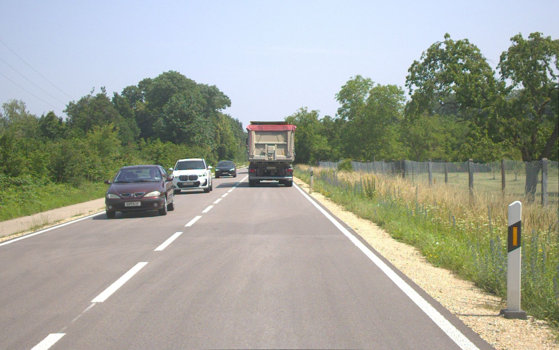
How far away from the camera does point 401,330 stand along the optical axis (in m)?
9.00

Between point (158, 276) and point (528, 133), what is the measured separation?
3146cm

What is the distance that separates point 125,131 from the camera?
195ft

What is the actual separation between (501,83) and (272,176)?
15031 mm

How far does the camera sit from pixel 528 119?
135 feet

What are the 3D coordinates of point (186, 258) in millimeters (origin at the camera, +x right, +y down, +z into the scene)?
(-1390, 1317, 15266)

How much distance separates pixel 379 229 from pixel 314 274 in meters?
9.48

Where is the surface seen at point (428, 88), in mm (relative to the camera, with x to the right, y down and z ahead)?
(6586, -3602, 43518)

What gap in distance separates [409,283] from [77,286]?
13.3 feet

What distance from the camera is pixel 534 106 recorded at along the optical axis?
43148 mm

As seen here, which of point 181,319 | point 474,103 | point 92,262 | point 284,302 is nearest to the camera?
point 181,319

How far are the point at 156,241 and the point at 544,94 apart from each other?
100.0 ft

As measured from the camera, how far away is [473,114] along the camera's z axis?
1830 inches

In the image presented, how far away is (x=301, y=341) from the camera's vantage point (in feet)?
27.7

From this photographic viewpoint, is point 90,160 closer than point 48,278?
No

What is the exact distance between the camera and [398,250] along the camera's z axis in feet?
56.5

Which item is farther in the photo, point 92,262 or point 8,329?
point 92,262

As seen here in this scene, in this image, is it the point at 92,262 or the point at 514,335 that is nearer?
the point at 514,335

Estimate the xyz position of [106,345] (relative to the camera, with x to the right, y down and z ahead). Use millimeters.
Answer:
(-1401, 1412, 8166)

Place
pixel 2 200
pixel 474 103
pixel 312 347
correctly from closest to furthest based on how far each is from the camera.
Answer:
pixel 312 347, pixel 2 200, pixel 474 103

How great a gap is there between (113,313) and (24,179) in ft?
106

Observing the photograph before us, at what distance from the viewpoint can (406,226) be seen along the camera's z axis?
71.6ft

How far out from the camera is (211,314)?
32.2 feet
